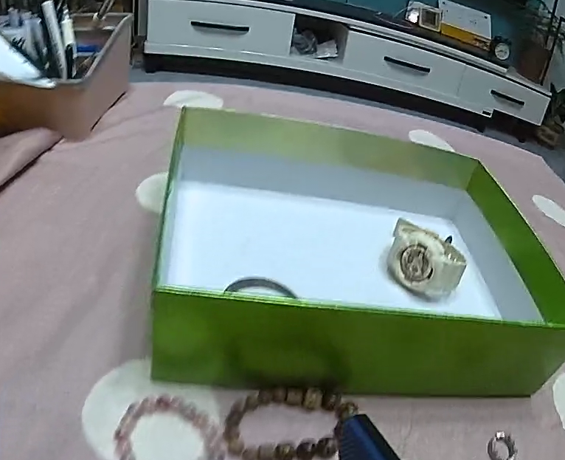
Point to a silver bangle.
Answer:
(261, 284)

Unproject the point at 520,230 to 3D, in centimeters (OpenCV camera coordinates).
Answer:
(19.7, -0.6, 33.6)

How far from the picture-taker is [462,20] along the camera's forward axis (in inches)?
82.02

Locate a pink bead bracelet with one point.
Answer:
(169, 446)

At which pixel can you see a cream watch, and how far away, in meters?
(423,263), 0.328 meters

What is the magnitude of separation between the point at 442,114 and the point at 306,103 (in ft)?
5.82

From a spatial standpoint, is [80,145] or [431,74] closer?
[80,145]

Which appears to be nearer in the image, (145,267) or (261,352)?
(261,352)

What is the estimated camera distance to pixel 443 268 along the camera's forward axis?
1.052ft

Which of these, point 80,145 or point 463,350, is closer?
point 463,350

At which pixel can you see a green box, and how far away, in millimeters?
[372,341], 222 millimeters

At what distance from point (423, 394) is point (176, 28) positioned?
1.80m

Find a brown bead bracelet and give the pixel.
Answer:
[287,426]

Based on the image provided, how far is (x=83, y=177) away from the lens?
0.37 meters

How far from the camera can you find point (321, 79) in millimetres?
1979

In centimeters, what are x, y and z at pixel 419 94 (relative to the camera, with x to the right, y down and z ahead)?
(67.3, -64.4, 203.1)

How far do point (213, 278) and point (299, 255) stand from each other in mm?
74

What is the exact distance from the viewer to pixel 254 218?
36.7cm

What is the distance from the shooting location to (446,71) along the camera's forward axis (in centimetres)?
197.0

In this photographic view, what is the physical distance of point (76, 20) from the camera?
47.4cm

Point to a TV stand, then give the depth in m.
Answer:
[342, 46], 1.894 m

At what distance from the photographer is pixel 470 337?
0.23 meters

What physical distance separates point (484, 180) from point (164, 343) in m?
0.32
